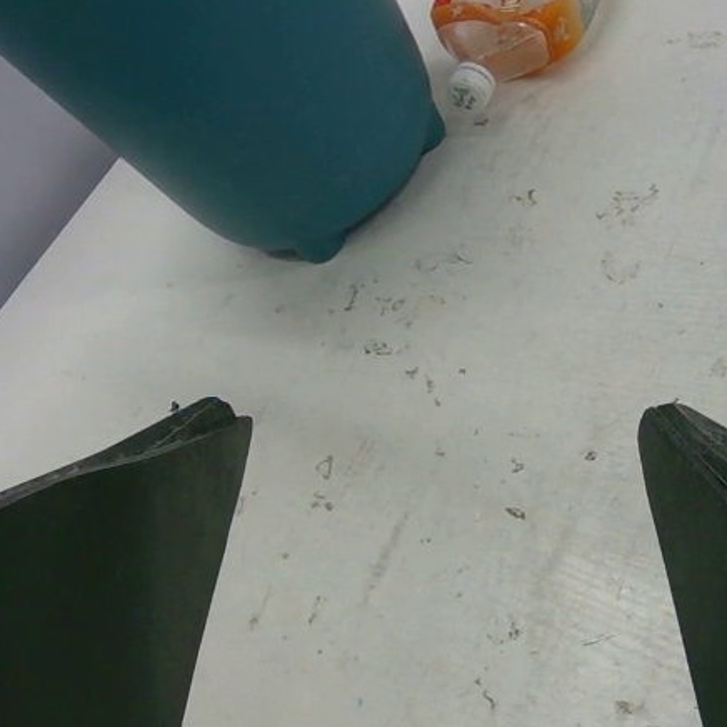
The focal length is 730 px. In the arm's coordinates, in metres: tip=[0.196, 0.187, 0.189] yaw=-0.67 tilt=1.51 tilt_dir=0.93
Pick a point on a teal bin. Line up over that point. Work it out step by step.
Teal bin: pixel (217, 42)
Going straight down, the gripper lands at: (652, 629)
Offset right in the image ≈ -0.144 m
Offset up in the image ≈ 0.266 m
Image right, in the arm's axes = (cos(yaw), sin(yaw)) = (cos(-0.67), sin(-0.67)) = (0.784, -0.621)
Image up, in the arm's axes = (-sin(yaw), cos(yaw)) = (0.621, 0.784)
Move = offset right × image right + offset up × image up = -0.144 × (0.784, -0.621) + 0.266 × (0.621, 0.784) = (0.052, 0.298) m
Target = tip + move = (0.196, 0.187) + (0.052, 0.298) = (0.248, 0.485) m
Distance to move = √(0.052² + 0.298²) = 0.303 m
Lined up before moving (within 0.02 m)? 0.303 ≥ 0.02, so no
